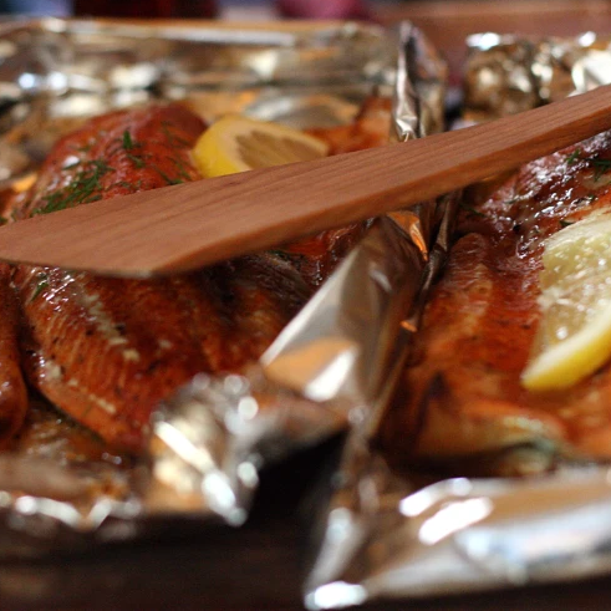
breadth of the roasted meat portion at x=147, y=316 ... 9.2 cm
